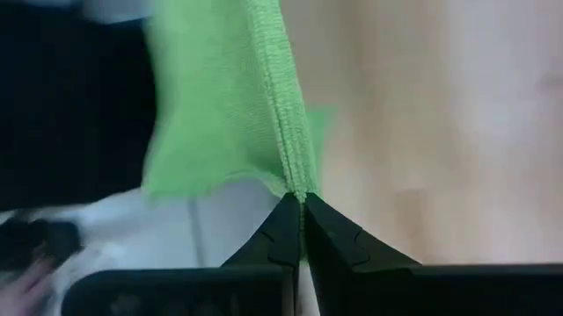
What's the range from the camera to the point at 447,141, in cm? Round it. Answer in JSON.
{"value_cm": 18}
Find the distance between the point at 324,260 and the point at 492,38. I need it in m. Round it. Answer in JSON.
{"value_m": 0.16}
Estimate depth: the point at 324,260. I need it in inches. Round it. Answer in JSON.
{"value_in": 3}
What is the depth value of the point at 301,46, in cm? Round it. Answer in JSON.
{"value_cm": 24}
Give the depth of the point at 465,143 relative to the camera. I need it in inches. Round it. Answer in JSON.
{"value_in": 7}
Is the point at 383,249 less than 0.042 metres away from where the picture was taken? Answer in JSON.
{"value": false}
